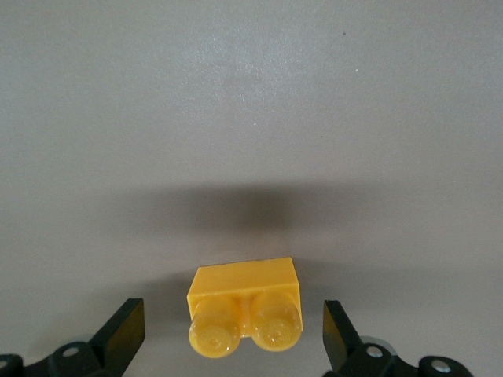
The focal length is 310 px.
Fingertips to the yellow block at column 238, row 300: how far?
4 millimeters.
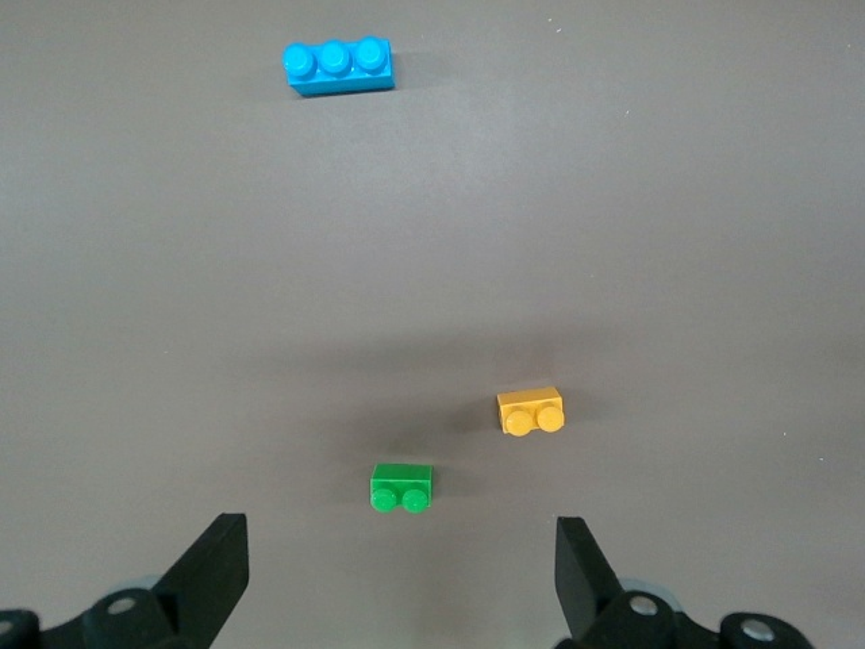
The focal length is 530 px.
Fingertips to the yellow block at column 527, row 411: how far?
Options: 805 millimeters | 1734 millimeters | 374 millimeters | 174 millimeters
374 millimeters
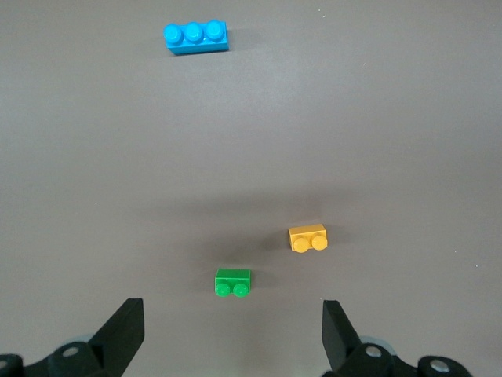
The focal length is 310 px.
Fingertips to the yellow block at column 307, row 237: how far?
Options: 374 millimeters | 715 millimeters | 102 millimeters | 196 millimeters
374 millimeters
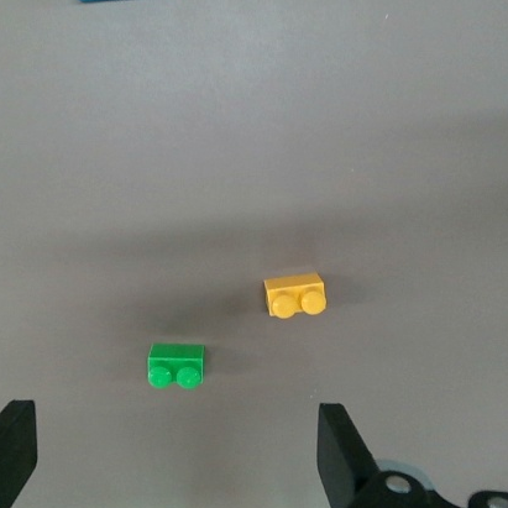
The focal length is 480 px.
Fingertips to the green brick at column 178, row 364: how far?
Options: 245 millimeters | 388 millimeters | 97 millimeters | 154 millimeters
388 millimeters
